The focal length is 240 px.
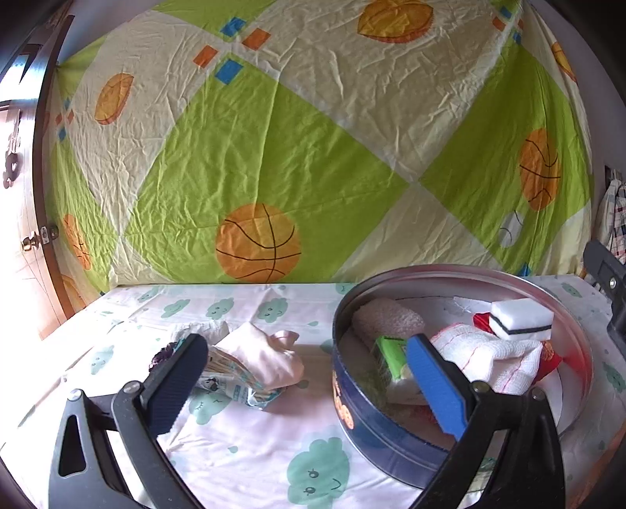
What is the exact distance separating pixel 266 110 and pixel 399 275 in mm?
293

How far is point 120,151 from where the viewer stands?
328 mm

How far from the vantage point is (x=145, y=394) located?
2.36 inches

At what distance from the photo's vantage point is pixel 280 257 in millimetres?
391

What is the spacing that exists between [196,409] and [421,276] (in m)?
0.305

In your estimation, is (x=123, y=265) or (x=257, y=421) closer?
(x=257, y=421)

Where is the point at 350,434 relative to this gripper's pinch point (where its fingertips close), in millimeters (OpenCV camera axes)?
(34, 91, 16)

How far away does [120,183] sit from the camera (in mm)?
354

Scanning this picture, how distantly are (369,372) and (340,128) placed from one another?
0.986 feet

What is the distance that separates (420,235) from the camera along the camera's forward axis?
1.180 feet

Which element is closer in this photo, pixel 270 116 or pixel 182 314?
pixel 270 116

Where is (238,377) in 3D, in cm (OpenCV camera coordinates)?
(-6.1, 9.8, 19.2)

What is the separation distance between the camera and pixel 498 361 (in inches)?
4.96

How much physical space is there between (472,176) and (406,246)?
0.172 m

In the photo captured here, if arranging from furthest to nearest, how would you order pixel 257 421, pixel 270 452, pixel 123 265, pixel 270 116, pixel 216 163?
1. pixel 123 265
2. pixel 216 163
3. pixel 270 116
4. pixel 257 421
5. pixel 270 452

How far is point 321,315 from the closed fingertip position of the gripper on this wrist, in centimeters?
20.3

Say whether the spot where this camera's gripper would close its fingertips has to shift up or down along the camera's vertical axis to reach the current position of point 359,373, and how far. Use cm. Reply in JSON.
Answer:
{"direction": "down", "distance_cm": 5.8}

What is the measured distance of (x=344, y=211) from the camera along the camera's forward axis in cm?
34.3

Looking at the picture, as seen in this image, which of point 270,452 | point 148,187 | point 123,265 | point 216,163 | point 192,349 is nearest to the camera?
point 192,349

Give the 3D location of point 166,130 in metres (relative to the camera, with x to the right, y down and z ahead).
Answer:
(-0.238, -0.235, 0.308)

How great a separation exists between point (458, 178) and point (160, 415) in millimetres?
431

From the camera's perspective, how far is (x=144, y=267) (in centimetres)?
43.3

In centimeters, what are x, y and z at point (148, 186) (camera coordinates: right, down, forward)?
(-28.8, -14.8, 35.1)

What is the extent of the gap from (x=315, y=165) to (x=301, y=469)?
1.126 ft

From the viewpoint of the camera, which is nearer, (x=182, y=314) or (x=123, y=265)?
(x=182, y=314)

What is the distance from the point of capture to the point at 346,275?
1.332 ft

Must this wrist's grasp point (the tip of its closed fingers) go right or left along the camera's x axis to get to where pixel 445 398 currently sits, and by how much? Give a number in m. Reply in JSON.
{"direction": "right", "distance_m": 0.051}
